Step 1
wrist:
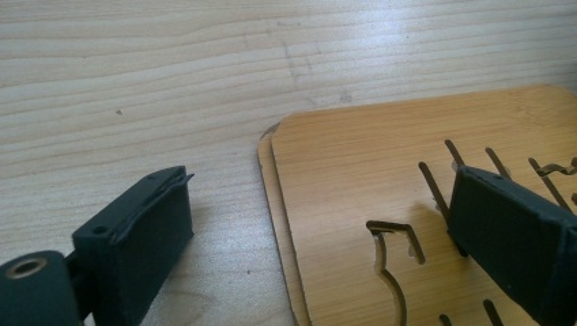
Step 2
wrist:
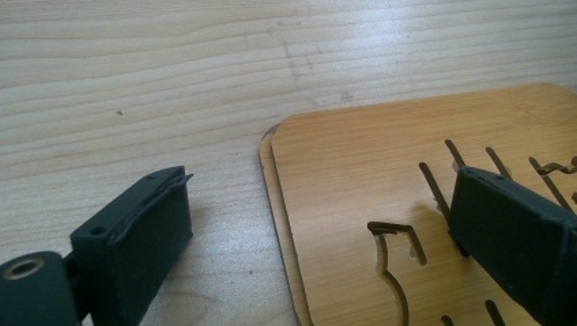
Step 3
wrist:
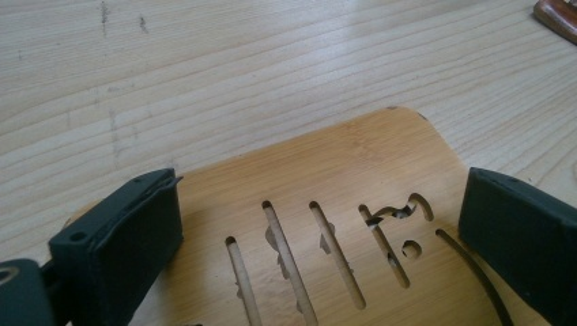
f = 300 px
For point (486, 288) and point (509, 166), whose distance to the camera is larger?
My answer is point (509, 166).

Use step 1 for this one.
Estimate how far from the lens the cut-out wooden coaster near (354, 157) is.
Roughly 10.9 centimetres.

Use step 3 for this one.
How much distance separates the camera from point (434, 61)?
Roughly 15.1 centimetres.

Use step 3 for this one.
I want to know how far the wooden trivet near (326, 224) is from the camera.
Its depth is about 10.2 centimetres.

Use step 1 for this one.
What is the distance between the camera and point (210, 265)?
It's roughly 9.5 centimetres from the lens.

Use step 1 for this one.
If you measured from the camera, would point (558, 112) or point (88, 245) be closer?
The closer one is point (88, 245).

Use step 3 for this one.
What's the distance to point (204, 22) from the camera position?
It's about 16.7 centimetres away.

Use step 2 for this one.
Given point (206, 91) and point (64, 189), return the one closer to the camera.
Point (64, 189), I think.

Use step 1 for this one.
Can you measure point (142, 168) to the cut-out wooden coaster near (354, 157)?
I'd say 7.9 centimetres.

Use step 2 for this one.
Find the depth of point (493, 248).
Roughly 6.9 centimetres from the viewpoint.

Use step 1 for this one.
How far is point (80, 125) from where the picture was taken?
Depth: 11.5 centimetres.

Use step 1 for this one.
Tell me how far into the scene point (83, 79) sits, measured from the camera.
Its depth is about 12.6 centimetres.

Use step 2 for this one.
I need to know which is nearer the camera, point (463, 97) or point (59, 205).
It looks like point (59, 205) is nearer.

